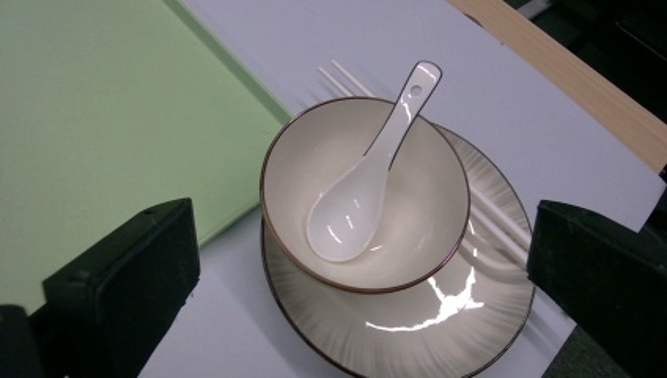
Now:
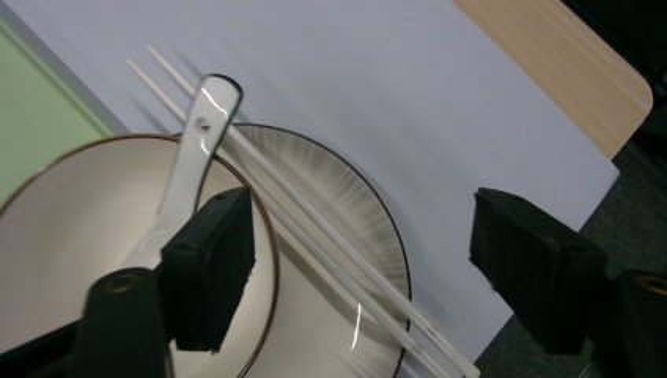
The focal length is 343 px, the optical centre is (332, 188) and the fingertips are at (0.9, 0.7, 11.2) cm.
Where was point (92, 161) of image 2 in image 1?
[325, 115]
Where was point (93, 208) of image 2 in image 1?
[310, 153]
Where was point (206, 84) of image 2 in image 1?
[421, 64]
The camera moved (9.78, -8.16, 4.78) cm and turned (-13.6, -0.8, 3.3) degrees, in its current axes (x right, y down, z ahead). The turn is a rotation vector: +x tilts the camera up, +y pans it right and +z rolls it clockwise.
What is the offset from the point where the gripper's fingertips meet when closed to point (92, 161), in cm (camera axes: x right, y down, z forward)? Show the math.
Match in image 1: (325, 115)
Lens distortion: small
Corrected for the turn = (325, 115) rotated by (13.6, 0.8, -3.3) degrees = (322, 24)
Disparity in x = 322 - 92 = 230 px
Pixels from centre = 322 - 332 = -10 px
Depth = (focal length * move right - pixels from centre * move ahead) / disparity = (343 * 9.78 - (-10) * 4.78) / 230 = (3354.54 - (-47.8)) / 230 = 3402.34 / 230 = 14.8 cm
Right of the camera = (x - centre x) * depth / focal length = (92 - 332) * 14.8 / 343 = -10.4 cm
Down from the camera = (y - centre y) * depth / focal length = (161 - 188) * 14.8 / 343 = -1.2 cm
From the fingertips = (right, down, depth) - fingertips = (-10.4, -1.2, 14.8) - (0.9, 0.7, 11.2) = (-11.3, -1.9, 3.6) cm
If I closed now, would that point be between the fingertips? no
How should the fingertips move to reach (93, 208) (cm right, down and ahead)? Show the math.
Match in image 1: (310, 153)
Lens distortion: small
Corrected for the turn = (310, 153) rotated by (13.6, 0.8, -3.3) degrees = (309, 68)
Disparity in x = 309 - 93 = 216 px
Pixels from centre = 309 - 332 = -23 px
Depth = (focal length * move right - pixels from centre * move ahead) / disparity = (343 * 9.78 - (-23) * 4.78) / 216 = (3354.54 - (-109.94)) / 216 = 3464.48 / 216 = 16.0 cm
Right of the camera: about -11.3 cm
Down from the camera: about 1.0 cm
From the fingertips = (right, down, depth) - fingertips = (-11.3, 1.0, 16.0) - (0.9, 0.7, 11.2) = (-12.2, 0.3, 4.8) cm
If I closed now, would that point be between the fingertips? no
